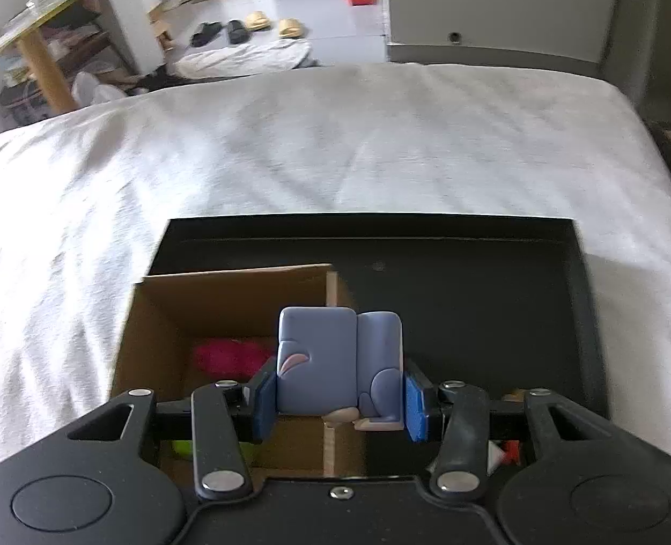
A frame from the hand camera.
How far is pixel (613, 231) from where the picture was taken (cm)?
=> approx. 33.8 cm
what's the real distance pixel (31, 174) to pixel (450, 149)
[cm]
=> approx. 71.4 cm
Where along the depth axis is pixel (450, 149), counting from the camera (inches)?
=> approx. 17.0 in
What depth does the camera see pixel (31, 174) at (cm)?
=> approx. 57.1 cm
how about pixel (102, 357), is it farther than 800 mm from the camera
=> no
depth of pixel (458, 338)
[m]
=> approx. 0.303 m
